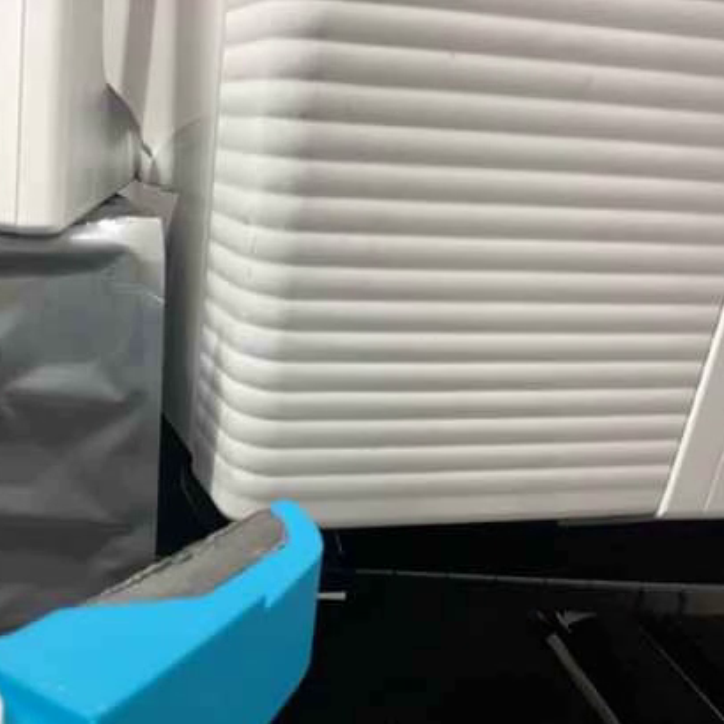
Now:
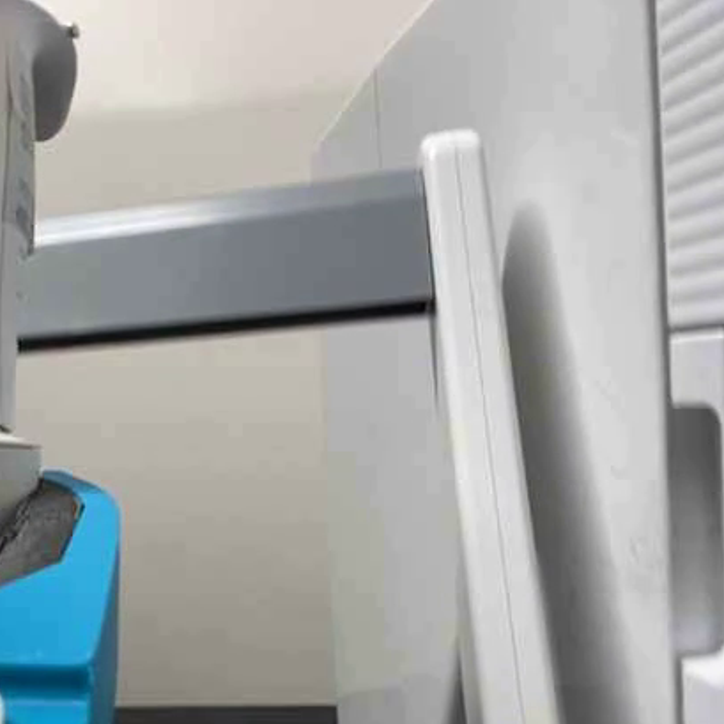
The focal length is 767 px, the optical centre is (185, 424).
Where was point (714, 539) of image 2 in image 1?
out of view
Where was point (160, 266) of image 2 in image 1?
out of view
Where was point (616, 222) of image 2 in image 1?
out of view
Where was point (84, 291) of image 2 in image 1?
out of view
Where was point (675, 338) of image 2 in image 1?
out of view
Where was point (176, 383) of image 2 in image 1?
out of view
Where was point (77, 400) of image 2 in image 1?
out of view
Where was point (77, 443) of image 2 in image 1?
out of view
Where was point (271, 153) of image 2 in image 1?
out of view
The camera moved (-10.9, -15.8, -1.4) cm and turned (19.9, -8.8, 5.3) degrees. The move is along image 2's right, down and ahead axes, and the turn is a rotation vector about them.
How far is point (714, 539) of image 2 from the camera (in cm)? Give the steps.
Same point in image 1: out of view, so can't triangulate
Depth ≈ 20.4 cm
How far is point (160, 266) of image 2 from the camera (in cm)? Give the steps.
Same point in image 1: out of view, so can't triangulate
Depth ≈ 28.1 cm
